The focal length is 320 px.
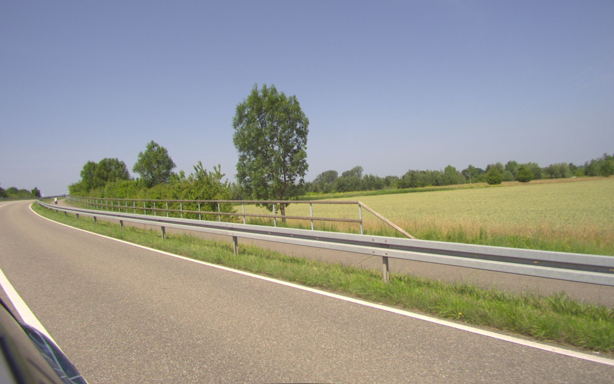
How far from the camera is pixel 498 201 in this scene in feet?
94.6

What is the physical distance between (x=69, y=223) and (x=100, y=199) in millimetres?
19551

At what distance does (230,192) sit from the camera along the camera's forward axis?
21.6m

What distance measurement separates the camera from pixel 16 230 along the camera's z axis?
13.8m

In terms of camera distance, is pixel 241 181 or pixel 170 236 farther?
pixel 241 181

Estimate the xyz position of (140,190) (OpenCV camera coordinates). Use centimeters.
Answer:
(-1426, -4, 2815)

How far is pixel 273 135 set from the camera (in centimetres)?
1604

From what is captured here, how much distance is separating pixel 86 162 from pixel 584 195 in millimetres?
59488

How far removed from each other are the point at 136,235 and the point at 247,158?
5849 millimetres

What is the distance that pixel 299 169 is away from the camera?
13951 mm

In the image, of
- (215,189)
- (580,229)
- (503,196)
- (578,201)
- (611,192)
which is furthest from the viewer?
(503,196)

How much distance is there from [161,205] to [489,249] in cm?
2115

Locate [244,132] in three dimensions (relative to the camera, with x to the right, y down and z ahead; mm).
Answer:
(-2551, -2528, 14090)

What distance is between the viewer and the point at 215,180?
20464 mm

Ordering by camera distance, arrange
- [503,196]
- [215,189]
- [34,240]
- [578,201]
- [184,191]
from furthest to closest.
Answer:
[503,196], [578,201], [215,189], [184,191], [34,240]

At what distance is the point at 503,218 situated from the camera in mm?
18356

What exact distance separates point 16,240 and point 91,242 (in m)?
2.96

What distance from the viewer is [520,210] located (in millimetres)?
21541

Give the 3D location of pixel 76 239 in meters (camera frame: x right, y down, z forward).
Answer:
(-7.38, 1.54, 10.42)

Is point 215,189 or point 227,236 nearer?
point 227,236

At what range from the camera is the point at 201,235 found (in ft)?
39.6

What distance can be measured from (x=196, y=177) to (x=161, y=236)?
1009 cm

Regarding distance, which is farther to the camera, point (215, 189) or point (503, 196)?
point (503, 196)
